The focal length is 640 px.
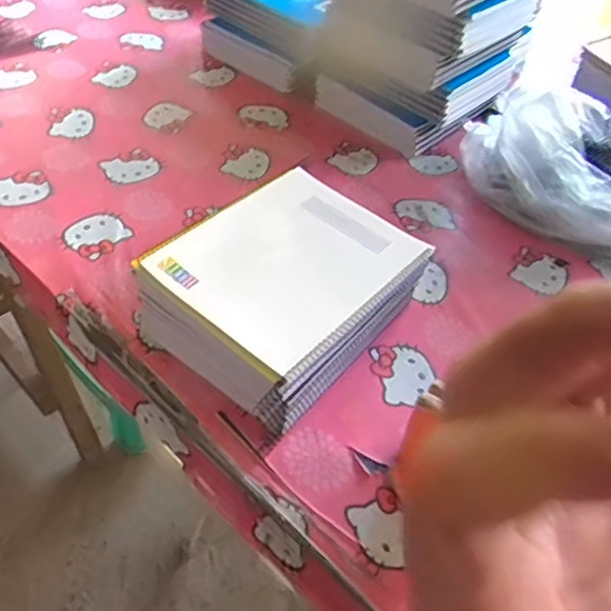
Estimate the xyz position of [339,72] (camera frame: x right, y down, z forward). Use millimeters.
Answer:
(54, -374, 1027)

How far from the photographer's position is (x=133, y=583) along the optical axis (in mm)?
1325

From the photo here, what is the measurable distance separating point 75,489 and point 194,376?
949 mm

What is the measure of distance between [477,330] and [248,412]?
11.43 inches

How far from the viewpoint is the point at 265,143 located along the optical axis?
97.2 cm

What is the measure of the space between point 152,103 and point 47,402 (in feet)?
2.36

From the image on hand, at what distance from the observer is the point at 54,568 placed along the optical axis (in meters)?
1.32

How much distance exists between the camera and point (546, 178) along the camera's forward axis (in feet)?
2.80

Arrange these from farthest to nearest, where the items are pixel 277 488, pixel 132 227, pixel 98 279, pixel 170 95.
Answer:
1. pixel 170 95
2. pixel 132 227
3. pixel 98 279
4. pixel 277 488

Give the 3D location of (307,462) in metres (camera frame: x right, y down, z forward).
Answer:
(0.001, 0.150, 0.614)

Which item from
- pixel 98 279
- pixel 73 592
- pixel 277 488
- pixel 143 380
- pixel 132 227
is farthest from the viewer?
pixel 73 592

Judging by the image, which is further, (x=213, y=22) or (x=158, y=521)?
(x=158, y=521)

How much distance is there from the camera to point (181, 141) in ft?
3.13

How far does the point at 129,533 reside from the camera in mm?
1394

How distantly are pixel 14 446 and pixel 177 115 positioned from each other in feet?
3.12

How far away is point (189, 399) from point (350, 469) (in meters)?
0.17

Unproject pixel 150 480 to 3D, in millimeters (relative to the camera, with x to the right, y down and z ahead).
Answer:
(-357, 402, 1466)

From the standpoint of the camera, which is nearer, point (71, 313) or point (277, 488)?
point (277, 488)

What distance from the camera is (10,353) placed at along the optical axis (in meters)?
1.40

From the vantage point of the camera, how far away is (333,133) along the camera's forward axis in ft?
3.40

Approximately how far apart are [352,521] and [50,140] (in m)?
0.69

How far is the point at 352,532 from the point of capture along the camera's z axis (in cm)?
57.3

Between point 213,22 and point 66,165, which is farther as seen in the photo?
point 213,22
